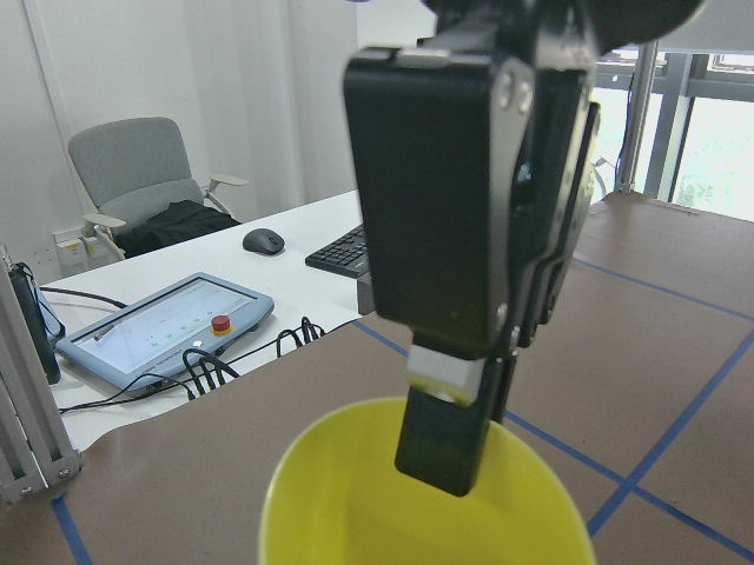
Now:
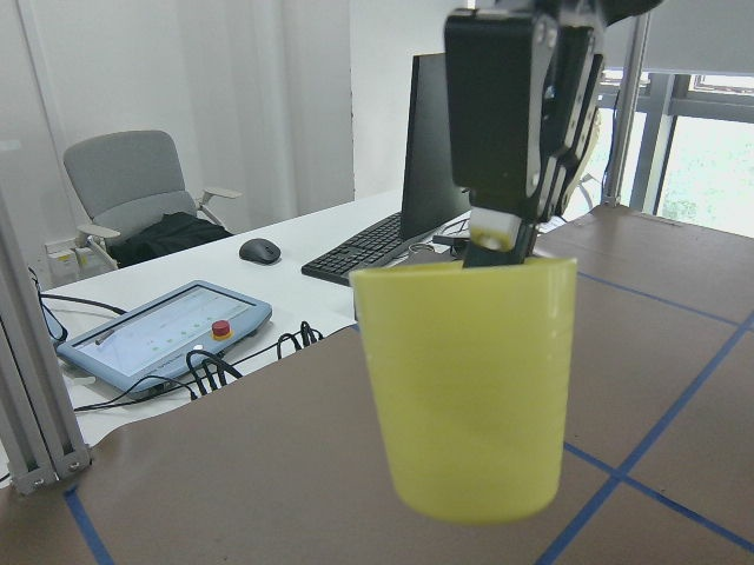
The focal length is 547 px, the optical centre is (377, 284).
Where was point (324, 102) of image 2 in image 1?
[331, 87]
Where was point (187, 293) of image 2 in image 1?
[189, 286]
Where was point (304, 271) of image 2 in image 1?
[308, 262]
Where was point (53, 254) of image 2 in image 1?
[61, 244]
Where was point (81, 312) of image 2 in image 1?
[82, 305]
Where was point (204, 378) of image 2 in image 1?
[202, 376]
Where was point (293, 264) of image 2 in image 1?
[298, 254]
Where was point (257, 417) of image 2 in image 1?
[252, 420]
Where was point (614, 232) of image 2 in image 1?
[627, 221]
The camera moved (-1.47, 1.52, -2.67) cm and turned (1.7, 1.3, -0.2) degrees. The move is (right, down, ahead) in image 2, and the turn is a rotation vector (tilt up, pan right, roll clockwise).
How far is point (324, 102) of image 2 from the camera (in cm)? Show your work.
Match in image 1: (331, 87)
Lens distortion: small
With the camera's turn undone = (331, 87) rotated by (-1.7, -1.3, 0.2) degrees = (320, 105)
Shift in x = 320 - 324 = -4 px, too small to triangulate
Depth ≈ 232.7 cm
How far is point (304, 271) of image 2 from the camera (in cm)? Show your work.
Match in image 1: (308, 262)
Lens distortion: small
With the camera's turn undone = (308, 262) rotated by (-1.7, -1.3, 0.2) degrees = (295, 278)
Shift in x = 295 - 304 = -9 px, too small to triangulate
Depth ≈ 120.2 cm
